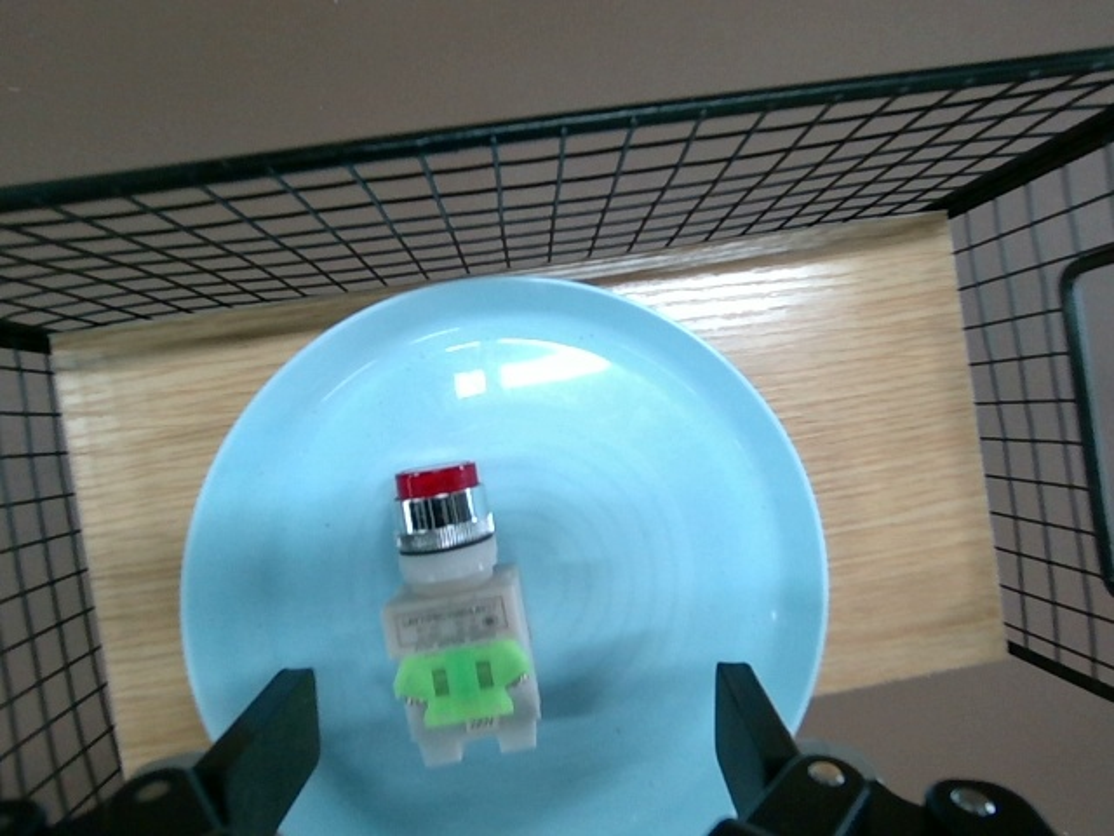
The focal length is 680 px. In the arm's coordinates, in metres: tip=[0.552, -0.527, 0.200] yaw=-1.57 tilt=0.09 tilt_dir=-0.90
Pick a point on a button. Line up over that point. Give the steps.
Button: at (451, 613)
Where the gripper would land: (519, 640)
Gap right in the picture ≈ -0.019 m
Gap up in the picture ≈ 0.008 m
Picture right, in the arm's axes = (cos(yaw), sin(yaw)) = (cos(-1.57), sin(-1.57)) = (0.001, -1.000)
Picture up, in the arm's axes = (-sin(yaw), cos(yaw)) = (1.000, 0.001)
Move = gap right × picture right + gap up × picture up = -0.019 × (0.001, -1.000) + 0.008 × (1.000, 0.001) = (0.008, 0.019) m
New position = tip + move = (0.552, -0.527) + (0.008, 0.019) = (0.560, -0.508) m
Distance to move = √(0.008² + 0.019²) = 0.021 m
Lined up already (within 0.02 m)? 0.021 ≥ 0.02, so no
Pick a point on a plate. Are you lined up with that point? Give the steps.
Plate: at (662, 505)
Where the gripper would land: (519, 640)
Gap right in the picture ≈ 0.047 m
Gap up in the picture ≈ 0.034 m
Picture right, in the arm's axes = (cos(yaw), sin(yaw)) = (cos(-1.57), sin(-1.57)) = (0.001, -1.000)
Picture up, in the arm's axes = (-sin(yaw), cos(yaw)) = (1.000, 0.001)
Move = gap right × picture right + gap up × picture up = 0.047 × (0.001, -1.000) + 0.034 × (1.000, 0.001) = (0.034, -0.047) m
New position = tip + move = (0.552, -0.527) + (0.034, -0.047) = (0.586, -0.574) m
Distance to move = √(0.034² + (-0.047)²) = 0.058 m
Lined up (within 0.02 m)? 0.058 ≥ 0.02, so no
